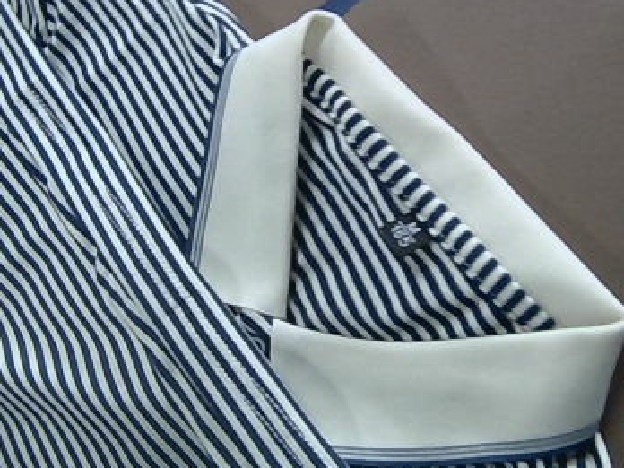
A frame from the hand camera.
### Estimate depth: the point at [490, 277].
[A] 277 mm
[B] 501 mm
A

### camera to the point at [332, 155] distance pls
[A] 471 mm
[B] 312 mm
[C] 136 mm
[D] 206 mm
B

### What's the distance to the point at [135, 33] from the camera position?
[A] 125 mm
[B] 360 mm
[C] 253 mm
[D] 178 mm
B

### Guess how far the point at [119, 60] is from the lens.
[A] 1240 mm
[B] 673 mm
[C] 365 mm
C

